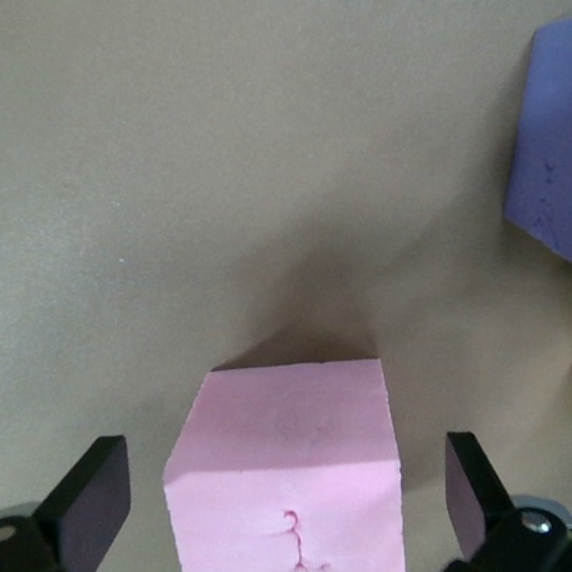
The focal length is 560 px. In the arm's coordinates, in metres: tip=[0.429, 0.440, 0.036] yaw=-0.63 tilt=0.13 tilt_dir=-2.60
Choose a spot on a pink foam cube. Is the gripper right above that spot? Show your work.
Pink foam cube: at (288, 479)
Going straight down, the gripper lands at: (287, 444)
Error right in the image: about 0.002 m
Error up in the image: about 0.005 m, ignoring height (the point only appears below the landing spot because of the viewpoint)
Image right, in the arm's axes = (cos(yaw), sin(yaw)) = (cos(-0.63), sin(-0.63)) = (0.808, -0.589)
Image up, in the arm's axes = (-sin(yaw), cos(yaw)) = (0.589, 0.808)
Move = error right * image right + error up * image up = 0.002 * (0.808, -0.589) + 0.005 * (0.589, 0.808) = (0.005, 0.003) m
Goal = tip + move = (0.429, 0.440) + (0.005, 0.003) = (0.434, 0.443) m
Length of the move = sqrt(0.005^2 + 0.003^2) = 0.006 m
Lined up (within 0.02 m)? 0.006 < 0.02, so yes
